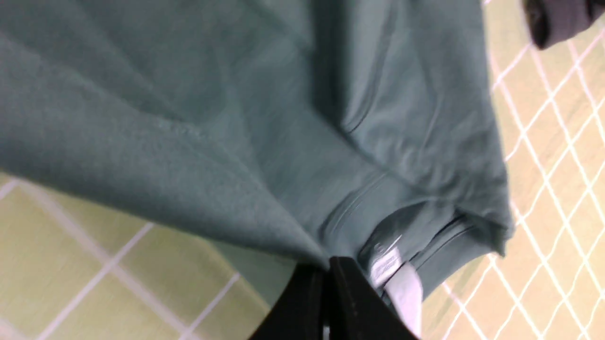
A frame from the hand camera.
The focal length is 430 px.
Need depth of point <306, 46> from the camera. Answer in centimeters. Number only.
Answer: 21.4
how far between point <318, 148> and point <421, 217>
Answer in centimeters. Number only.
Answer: 8.1
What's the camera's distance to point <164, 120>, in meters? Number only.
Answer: 0.182
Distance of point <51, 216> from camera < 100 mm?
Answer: no
